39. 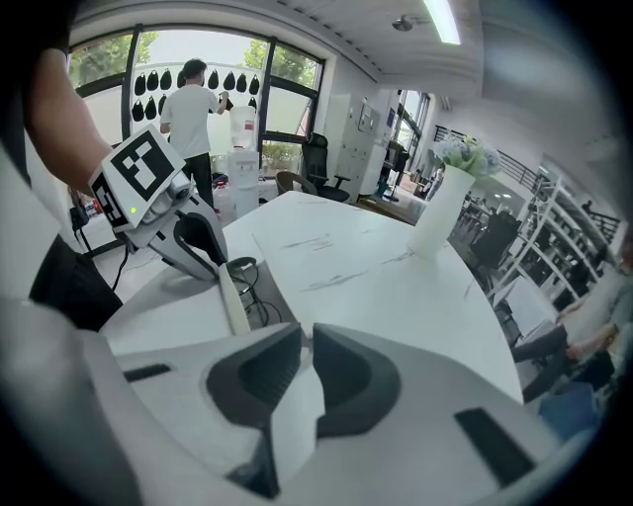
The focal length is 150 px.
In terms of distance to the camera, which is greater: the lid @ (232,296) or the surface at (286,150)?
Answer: surface at (286,150)
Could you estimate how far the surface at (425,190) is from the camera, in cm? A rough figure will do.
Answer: 437
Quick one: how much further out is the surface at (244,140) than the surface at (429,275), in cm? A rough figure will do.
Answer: 102
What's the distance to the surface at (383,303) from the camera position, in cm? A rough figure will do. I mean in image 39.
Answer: 22
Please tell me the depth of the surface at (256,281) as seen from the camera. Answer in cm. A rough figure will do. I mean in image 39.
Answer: 21
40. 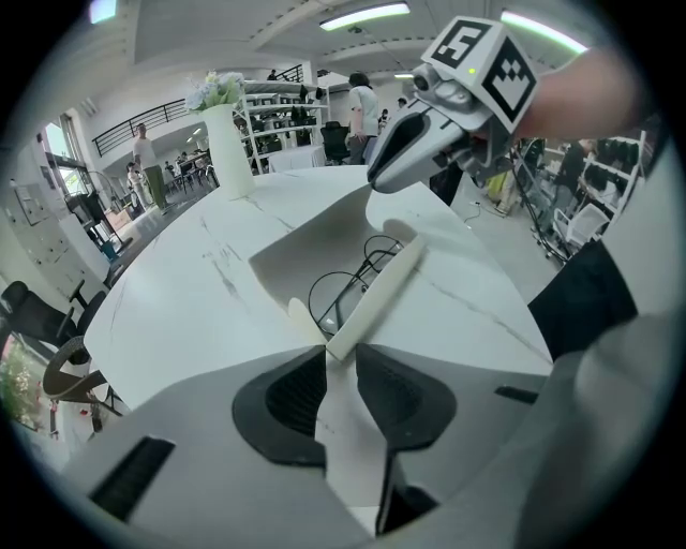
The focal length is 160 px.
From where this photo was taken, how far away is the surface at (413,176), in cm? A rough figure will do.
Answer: 14
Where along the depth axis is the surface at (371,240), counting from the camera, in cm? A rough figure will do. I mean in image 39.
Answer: 37
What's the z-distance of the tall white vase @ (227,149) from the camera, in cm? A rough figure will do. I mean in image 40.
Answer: 29
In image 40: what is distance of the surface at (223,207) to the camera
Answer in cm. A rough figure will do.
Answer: 34
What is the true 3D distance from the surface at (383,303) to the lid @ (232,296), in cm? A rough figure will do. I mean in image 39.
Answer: 22
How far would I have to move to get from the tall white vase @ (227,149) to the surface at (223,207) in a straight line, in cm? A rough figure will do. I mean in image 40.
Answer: 15
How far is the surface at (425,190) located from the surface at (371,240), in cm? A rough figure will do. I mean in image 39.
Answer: 612
